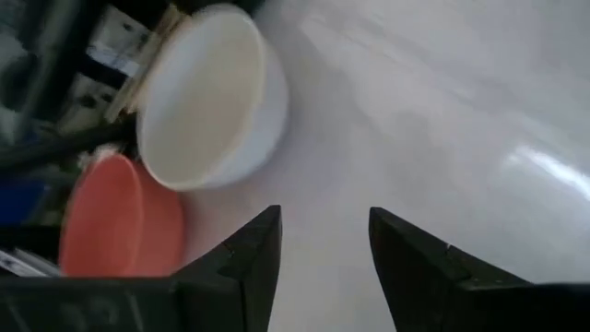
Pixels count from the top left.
(1) Side of the red bowl at (123, 229) with respect to the end effector: left or right? Answer in a sentence.
Solution: I'd say left.
(2) Side of the white bowl at (214, 116) with respect to the end effector: left or right? Answer in a sentence.
Solution: I'd say left.
(3) The red bowl at (123, 229) - up or down from the gripper's centerline in the wrist image? Answer in a sentence.
Solution: Go down.
(4) How far must you still advance to be level with the white bowl at (214, 116) in m? Tell me briefly.
Solution: 0.262 metres in the pointing direction.
